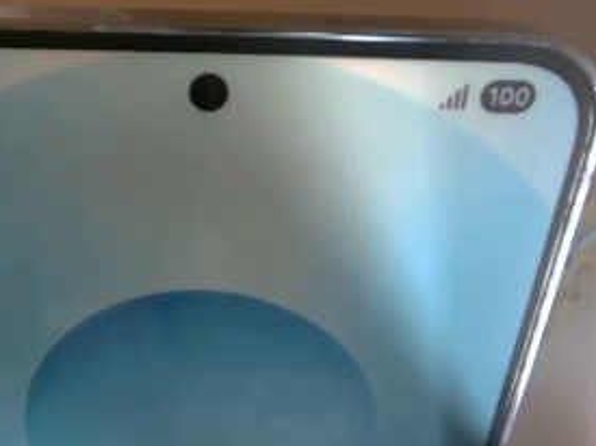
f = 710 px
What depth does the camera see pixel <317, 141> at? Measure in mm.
69

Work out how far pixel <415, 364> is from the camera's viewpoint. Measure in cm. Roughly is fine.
8

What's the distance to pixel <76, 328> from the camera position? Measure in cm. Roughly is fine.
8

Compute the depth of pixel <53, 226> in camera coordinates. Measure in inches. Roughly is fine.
3

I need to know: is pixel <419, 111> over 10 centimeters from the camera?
no

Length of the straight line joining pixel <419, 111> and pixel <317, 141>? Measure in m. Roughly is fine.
0.01

